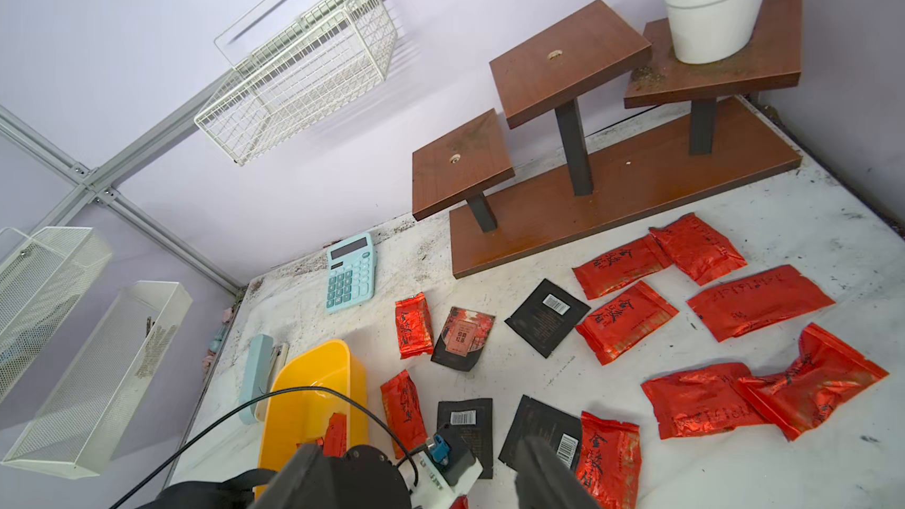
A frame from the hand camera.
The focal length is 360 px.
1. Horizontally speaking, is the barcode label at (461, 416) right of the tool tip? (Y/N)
Y.
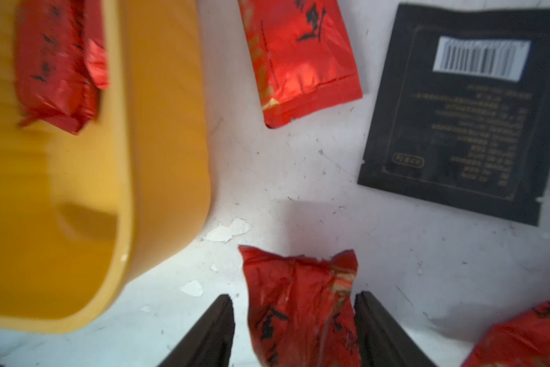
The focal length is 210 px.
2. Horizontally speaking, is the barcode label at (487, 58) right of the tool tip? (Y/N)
Y.
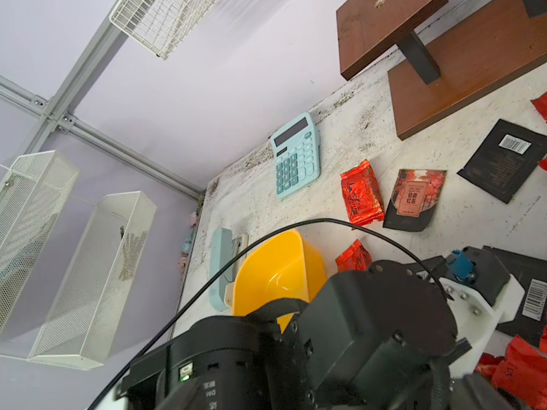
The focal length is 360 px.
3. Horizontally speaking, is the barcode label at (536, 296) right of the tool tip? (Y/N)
Y.
